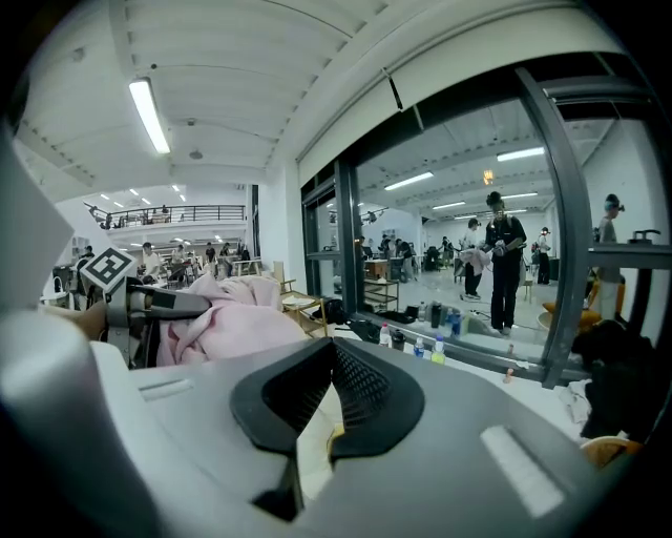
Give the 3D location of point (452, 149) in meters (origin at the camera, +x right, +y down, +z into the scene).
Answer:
(2.109, -2.082, 2.114)

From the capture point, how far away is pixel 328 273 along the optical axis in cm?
244.0

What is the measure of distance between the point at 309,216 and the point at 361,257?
3.610 ft

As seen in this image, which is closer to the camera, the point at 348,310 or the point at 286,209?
the point at 348,310

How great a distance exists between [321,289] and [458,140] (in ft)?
11.048

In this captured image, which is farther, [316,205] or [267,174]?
[267,174]

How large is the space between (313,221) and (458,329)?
7.044ft

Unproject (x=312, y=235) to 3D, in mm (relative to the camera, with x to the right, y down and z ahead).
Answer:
(-345, -421, 2299)

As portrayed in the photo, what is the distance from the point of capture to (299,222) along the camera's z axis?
222.9cm

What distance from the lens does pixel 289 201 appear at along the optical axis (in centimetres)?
212.9

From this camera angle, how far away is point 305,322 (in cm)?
147.1

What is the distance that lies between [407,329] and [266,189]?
3.484m

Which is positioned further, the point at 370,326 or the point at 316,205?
the point at 316,205

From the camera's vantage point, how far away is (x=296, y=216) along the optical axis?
7.220 feet

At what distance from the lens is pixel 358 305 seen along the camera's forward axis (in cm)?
165.4

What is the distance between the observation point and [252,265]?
3078mm

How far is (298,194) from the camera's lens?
2199mm
